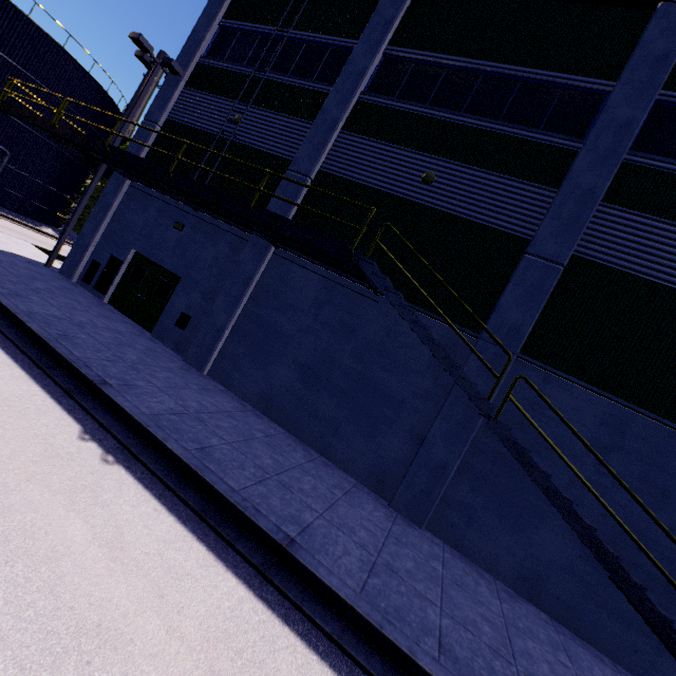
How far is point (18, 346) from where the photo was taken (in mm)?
7137

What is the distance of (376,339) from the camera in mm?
9773

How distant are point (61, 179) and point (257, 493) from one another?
35.1 metres

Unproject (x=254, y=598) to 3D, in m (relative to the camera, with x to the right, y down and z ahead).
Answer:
(-1.07, 3.30, 4.29)

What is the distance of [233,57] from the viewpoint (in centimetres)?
1383

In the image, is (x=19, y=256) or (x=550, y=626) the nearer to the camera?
(x=550, y=626)

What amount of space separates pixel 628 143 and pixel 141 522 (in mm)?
12938

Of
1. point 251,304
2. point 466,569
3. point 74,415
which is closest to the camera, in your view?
point 74,415

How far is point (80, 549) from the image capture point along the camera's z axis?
3727 mm

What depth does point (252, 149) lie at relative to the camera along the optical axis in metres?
12.5

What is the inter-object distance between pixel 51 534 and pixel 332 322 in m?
7.68

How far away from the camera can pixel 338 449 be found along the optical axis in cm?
955

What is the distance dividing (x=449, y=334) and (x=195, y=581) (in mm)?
7590

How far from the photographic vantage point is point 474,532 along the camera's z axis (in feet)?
26.8

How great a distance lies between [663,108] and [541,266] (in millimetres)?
5167

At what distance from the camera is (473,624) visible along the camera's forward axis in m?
5.71

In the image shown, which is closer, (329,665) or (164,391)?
(329,665)

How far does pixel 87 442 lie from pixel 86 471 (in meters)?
0.79

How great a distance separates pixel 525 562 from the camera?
25.5ft

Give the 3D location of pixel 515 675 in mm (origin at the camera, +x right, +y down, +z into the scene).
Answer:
(2657, 5039, 5047)

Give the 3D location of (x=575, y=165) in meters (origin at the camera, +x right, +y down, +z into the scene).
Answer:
(6.14, -4.47, 8.75)

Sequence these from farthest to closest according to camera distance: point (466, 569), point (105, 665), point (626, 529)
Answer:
point (466, 569) > point (626, 529) > point (105, 665)
